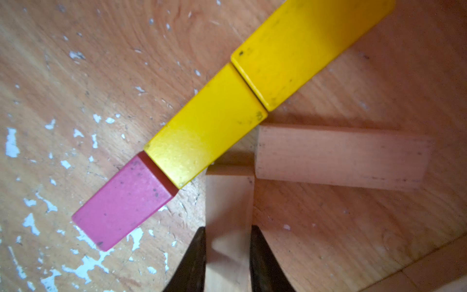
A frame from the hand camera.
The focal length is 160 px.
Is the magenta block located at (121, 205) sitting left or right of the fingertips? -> Left.
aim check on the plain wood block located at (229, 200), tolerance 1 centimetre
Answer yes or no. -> No.
